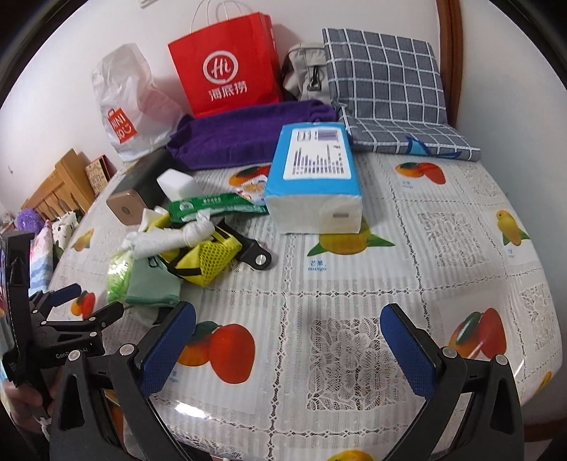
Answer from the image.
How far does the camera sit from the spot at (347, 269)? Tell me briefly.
Along the camera's viewing axis, the spot at (347, 269) is 19.6 cm out.
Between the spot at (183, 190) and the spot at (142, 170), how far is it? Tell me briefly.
Measured in 3D, the distance from the spot at (142, 170) to the spot at (183, 190) is 11.8 cm.
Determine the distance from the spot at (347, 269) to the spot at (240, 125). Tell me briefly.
The estimated distance from the spot at (240, 125) to the spot at (347, 269) is 42.0 cm.
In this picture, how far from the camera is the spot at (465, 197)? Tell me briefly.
The spot at (465, 197) lies at roughly 23.0 cm from the camera.
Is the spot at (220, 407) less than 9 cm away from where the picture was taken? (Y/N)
N
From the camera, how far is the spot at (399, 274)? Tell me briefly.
The camera sees the spot at (399, 274) at a depth of 18.3 cm.
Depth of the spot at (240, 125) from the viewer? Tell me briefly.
Measured from the camera, the spot at (240, 125) is 44.7 cm away.
